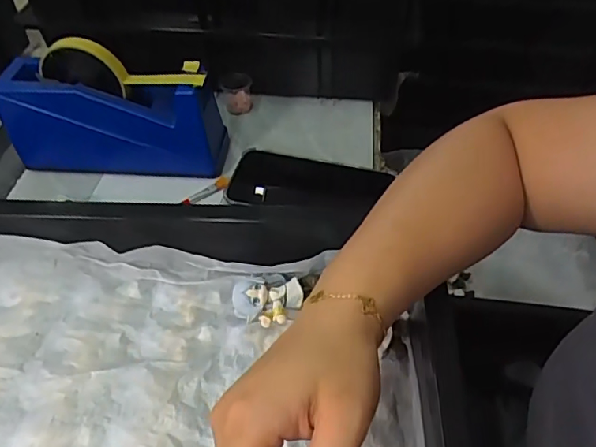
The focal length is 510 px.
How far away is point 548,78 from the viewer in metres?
0.851

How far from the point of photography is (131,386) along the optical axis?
349 millimetres

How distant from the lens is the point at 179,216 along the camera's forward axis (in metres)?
0.379

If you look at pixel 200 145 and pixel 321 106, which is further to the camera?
pixel 321 106

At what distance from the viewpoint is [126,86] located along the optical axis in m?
0.472

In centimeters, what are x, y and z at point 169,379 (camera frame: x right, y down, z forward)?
(-8.8, 10.7, 35.7)

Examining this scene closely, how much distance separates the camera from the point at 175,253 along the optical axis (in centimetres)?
38.8

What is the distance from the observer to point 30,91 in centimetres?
45.5

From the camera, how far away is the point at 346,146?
1.857ft

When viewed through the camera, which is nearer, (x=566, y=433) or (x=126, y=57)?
(x=566, y=433)

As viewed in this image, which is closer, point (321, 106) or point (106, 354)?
point (106, 354)

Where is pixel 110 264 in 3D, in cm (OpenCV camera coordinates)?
(-14.6, 3.2, 40.5)

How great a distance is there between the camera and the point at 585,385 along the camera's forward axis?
0.234 meters

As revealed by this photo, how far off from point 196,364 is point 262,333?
51 millimetres

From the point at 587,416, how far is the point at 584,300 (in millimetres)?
463

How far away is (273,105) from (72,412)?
0.393 meters

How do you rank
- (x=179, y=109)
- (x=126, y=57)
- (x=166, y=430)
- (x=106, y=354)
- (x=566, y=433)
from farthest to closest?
(x=126, y=57), (x=179, y=109), (x=106, y=354), (x=166, y=430), (x=566, y=433)

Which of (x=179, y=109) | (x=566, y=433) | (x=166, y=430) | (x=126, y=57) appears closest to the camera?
(x=566, y=433)

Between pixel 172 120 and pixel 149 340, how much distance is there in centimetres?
20.6

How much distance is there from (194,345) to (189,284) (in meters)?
0.048

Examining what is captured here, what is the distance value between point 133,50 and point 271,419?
0.505 metres

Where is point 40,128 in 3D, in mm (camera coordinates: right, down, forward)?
(-241, -90, 484)

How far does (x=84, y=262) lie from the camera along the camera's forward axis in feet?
1.333
